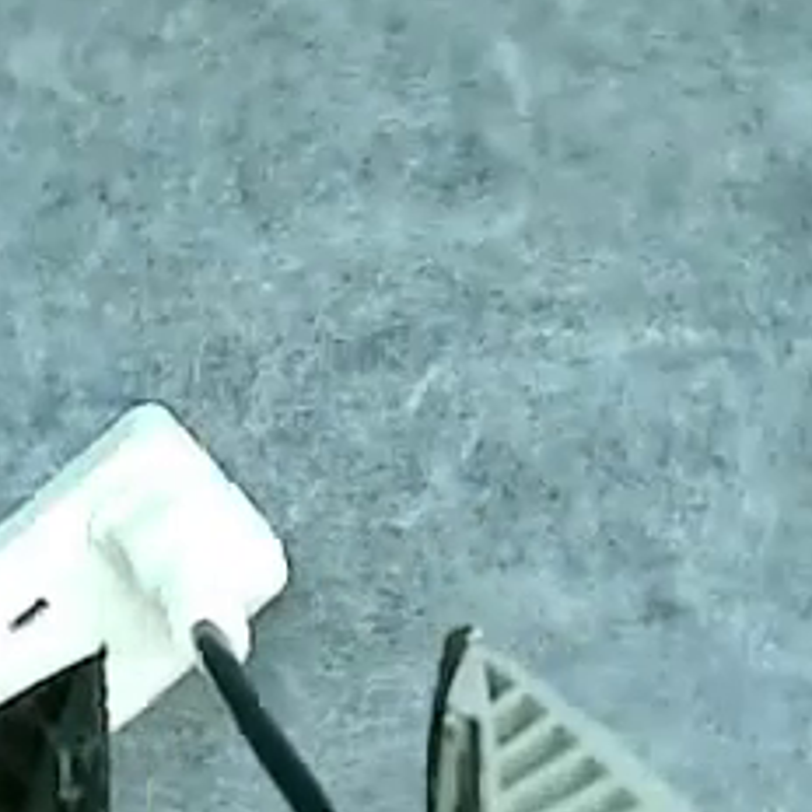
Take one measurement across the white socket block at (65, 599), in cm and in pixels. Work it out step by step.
Actual size: about 3.2 cm
Edge pixels: (0, 526), (154, 699)
Size in pixels = sqrt((154 - 0)^2 + (699 - 526)^2) = 232 px
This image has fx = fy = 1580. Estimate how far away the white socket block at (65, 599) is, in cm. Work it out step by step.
Distance = focal length * actual size / size in pixels = 1580 * 3.2 / 232 = 21.8 cm
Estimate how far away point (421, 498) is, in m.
0.227
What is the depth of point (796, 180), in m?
0.218
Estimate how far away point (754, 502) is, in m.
0.230
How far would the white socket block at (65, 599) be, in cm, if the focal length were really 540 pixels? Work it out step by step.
Distance = focal length * actual size / size in pixels = 540 * 3.2 / 232 = 7.4 cm
